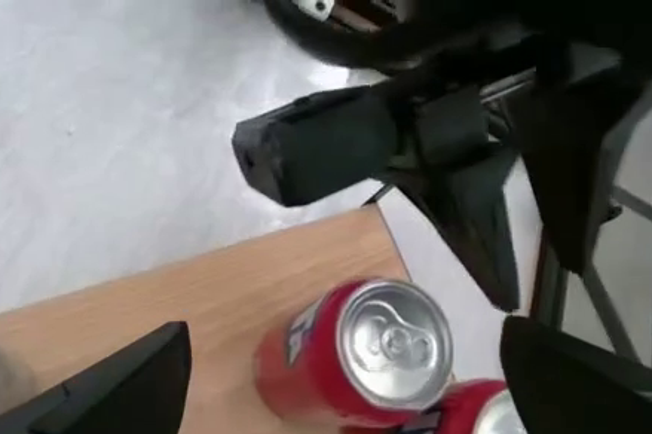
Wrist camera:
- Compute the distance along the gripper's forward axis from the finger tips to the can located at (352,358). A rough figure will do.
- 7 centimetres.
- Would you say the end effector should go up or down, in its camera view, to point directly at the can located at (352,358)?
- Down.
